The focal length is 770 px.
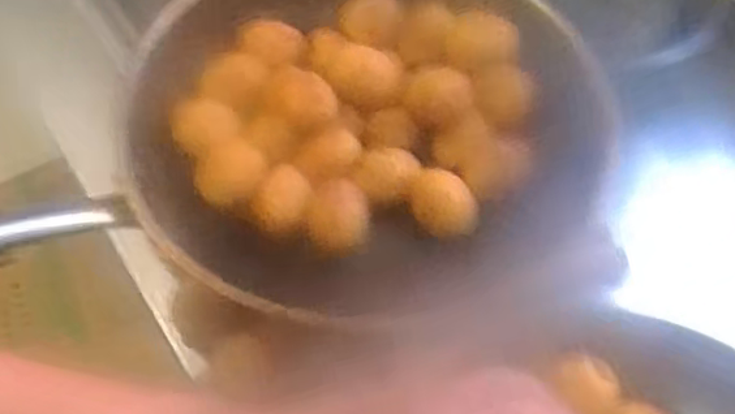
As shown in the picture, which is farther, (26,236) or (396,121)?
(396,121)

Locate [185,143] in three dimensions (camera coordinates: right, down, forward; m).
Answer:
(-0.128, -0.045, 0.543)

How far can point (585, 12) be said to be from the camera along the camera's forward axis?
784mm

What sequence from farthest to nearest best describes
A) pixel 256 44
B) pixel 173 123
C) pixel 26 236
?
pixel 256 44 → pixel 173 123 → pixel 26 236

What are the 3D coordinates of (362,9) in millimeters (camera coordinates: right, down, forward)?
(-4, -163, 643)

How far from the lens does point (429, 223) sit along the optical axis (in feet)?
1.865

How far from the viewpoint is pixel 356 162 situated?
569 millimetres

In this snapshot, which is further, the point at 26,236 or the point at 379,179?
the point at 379,179

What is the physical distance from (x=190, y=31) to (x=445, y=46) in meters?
0.201

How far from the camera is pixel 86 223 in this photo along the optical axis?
0.478 meters

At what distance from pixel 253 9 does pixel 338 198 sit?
7.30 inches

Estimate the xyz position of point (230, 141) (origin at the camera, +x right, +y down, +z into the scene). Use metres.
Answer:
(-0.099, -0.047, 0.553)

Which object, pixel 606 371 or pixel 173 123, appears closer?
pixel 606 371

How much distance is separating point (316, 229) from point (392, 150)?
0.270 feet

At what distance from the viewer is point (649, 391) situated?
465mm

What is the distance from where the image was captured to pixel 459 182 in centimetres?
56.6

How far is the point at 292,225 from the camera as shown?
0.548 m

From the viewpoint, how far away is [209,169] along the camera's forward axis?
0.536 m

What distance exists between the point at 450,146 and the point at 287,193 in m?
0.127

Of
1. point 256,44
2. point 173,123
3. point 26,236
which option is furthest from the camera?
point 256,44

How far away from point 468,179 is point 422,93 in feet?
0.235

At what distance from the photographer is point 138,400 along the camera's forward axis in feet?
0.976

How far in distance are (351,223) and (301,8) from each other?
0.646 feet
